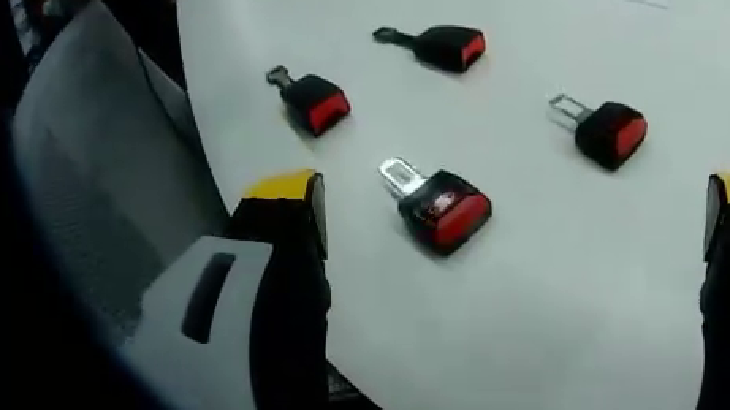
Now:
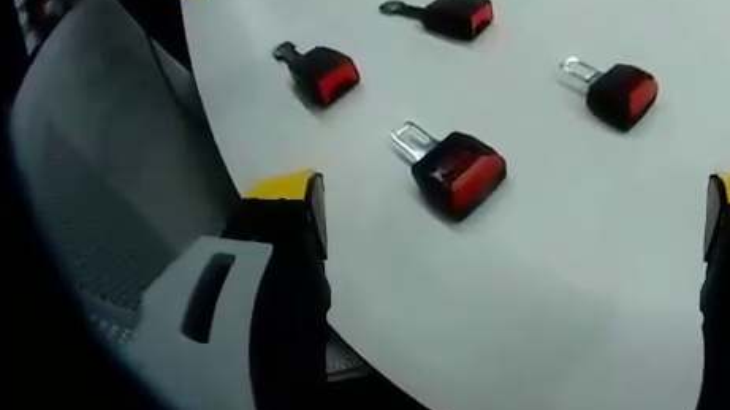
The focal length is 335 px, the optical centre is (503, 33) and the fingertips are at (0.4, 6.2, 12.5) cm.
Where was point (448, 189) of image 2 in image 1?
[435, 227]
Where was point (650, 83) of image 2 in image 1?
[639, 122]
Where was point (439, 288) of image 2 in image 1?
[426, 320]
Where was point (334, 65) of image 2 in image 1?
[325, 95]
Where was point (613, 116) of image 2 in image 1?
[601, 155]
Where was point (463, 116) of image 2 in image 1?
[451, 153]
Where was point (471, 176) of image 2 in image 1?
[457, 215]
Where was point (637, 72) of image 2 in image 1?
[627, 110]
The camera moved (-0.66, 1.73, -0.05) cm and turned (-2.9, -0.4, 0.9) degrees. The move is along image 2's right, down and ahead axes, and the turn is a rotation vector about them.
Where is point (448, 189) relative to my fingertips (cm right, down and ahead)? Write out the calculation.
Match in image 1: (435, 227)
Lens distortion: too large to triangulate
Depth ≈ 18.4 cm
Right of the camera ≈ -3.3 cm
Down from the camera ≈ 9.5 cm
From the fingertips = (right, down, depth) - fingertips = (-3.3, 9.5, 18.4) - (0.4, 6.2, 12.5) = (-3.7, 3.3, 5.9) cm
If I closed now, would that point be between the fingertips? no
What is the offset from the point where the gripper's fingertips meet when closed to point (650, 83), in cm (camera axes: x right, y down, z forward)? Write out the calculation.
Match in image 1: (639, 122)
Lens distortion: too large to triangulate
Depth ≈ 25.7 cm
Right of the camera ≈ 12.1 cm
Down from the camera ≈ 4.2 cm
From the fingertips = (right, down, depth) - fingertips = (12.1, 4.2, 25.7) - (0.4, 6.2, 12.5) = (11.7, -2.0, 13.2) cm
If I closed now, would that point be between the fingertips? no
